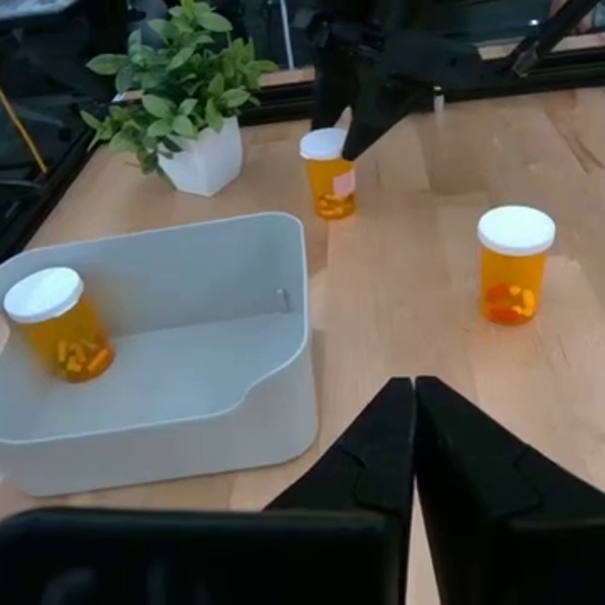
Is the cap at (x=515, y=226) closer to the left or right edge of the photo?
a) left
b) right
b
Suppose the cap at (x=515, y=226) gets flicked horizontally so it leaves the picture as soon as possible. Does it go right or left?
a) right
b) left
a
